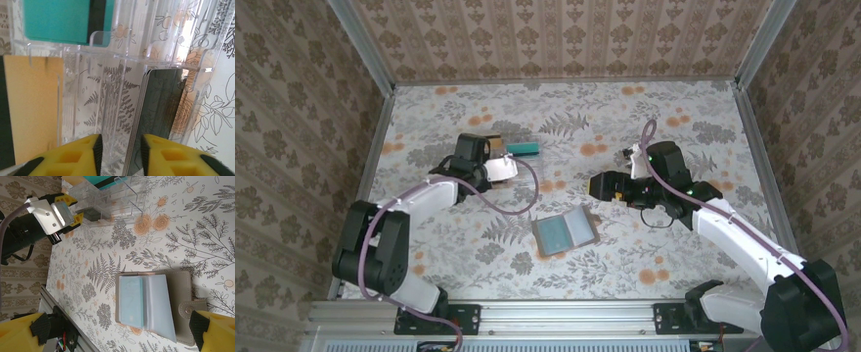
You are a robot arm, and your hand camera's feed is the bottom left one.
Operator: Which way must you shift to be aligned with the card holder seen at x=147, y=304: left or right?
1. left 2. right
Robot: 2. right
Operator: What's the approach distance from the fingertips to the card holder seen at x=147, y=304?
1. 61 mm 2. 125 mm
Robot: 2. 125 mm
